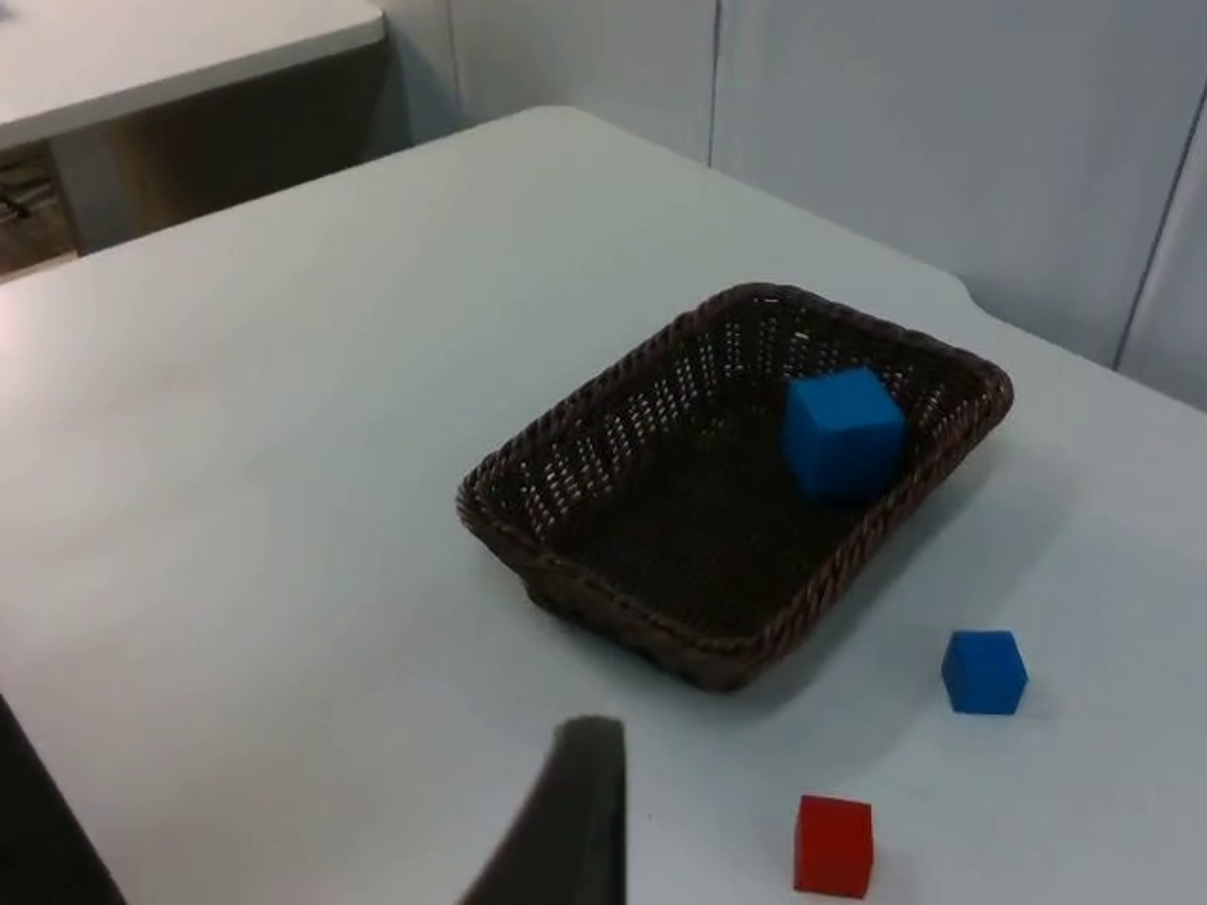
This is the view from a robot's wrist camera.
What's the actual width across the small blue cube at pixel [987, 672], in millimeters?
About 40 millimeters, judging by the image.

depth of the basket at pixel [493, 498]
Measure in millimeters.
Close to 590 millimeters.

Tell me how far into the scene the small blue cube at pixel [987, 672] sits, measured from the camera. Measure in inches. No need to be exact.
Maybe 21 inches.

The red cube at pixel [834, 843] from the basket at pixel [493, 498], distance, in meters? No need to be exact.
That's roughly 0.24 meters.

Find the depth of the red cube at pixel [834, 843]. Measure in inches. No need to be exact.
Maybe 19 inches.

